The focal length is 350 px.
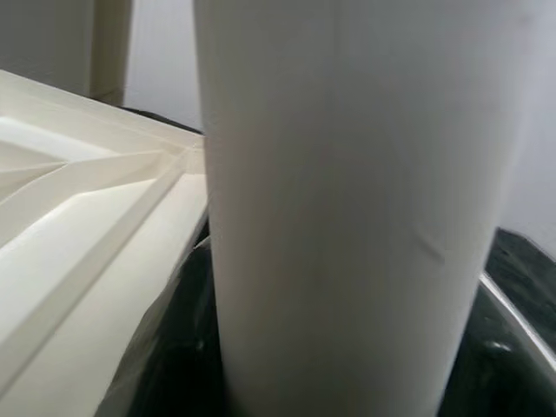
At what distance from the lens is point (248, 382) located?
5.6 centimetres

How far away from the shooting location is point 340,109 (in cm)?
4.5

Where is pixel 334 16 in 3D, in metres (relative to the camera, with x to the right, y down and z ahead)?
(0.007, -0.022, 0.042)

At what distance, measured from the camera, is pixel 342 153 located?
47mm

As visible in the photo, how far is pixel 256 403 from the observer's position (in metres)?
0.057

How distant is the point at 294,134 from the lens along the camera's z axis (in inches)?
1.85

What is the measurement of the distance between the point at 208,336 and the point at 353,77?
1.70 inches

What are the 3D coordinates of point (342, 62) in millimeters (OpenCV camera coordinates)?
(8, -17, 43)

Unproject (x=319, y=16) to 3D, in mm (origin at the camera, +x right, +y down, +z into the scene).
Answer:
(5, -22, 42)

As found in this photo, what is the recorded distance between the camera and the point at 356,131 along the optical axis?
0.149 feet

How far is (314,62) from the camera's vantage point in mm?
44

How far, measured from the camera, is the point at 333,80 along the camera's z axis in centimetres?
4.4

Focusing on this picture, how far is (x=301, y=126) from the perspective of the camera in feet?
0.152
